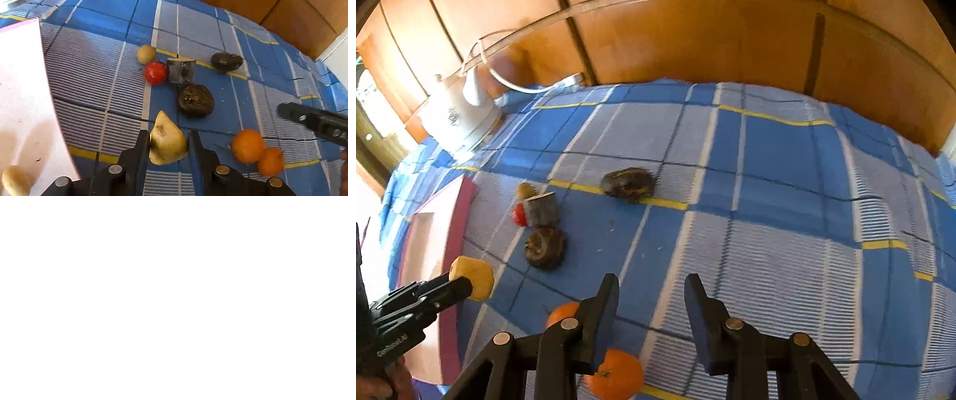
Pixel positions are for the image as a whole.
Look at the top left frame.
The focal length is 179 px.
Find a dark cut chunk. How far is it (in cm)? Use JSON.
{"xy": [181, 70], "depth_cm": 20.0}
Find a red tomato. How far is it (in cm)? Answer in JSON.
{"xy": [156, 73], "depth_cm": 20.0}
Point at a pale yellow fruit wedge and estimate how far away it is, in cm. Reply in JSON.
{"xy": [166, 140], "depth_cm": 11.0}
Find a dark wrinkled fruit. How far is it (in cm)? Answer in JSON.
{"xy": [194, 101], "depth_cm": 19.3}
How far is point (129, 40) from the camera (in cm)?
23.8
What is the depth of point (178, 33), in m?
0.287
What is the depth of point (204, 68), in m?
0.264
